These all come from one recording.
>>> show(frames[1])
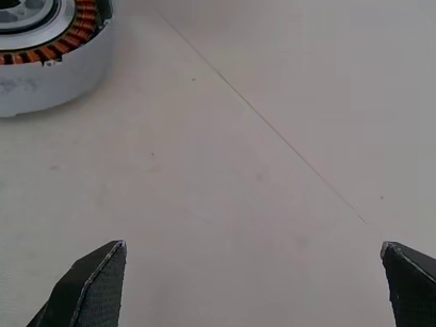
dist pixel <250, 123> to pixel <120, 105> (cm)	6.8
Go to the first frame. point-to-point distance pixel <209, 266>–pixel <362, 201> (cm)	8.9
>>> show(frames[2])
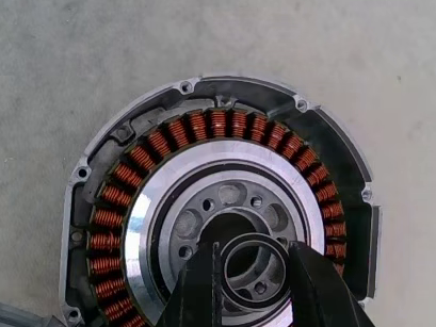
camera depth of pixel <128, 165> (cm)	10.8
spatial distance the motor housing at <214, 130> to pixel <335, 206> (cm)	4.2
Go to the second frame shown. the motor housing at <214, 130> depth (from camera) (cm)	11.5
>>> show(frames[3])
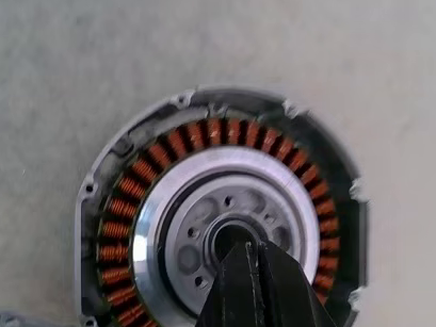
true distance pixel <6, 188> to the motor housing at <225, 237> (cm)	6.5
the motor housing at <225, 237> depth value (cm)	11.9
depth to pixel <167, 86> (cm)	14.2
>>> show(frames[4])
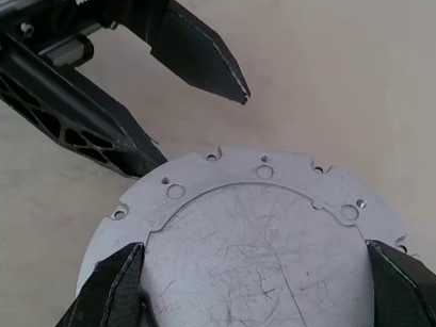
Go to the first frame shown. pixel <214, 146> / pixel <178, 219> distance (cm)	4.4
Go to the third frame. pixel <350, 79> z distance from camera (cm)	17.3
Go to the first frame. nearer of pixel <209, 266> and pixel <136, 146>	pixel <209, 266>
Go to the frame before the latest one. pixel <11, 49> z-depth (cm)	12.3
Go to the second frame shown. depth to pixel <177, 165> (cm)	11.0
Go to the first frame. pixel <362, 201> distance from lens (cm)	21.1
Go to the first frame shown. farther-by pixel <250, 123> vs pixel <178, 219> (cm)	4.2
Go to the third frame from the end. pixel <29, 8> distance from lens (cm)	12.1
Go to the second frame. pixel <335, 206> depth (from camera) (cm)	12.3
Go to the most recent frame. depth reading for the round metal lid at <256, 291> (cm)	9.5
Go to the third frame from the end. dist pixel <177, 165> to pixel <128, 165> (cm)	1.3
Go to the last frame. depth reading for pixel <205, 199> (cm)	11.0
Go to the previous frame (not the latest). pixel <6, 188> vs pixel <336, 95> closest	pixel <6, 188>
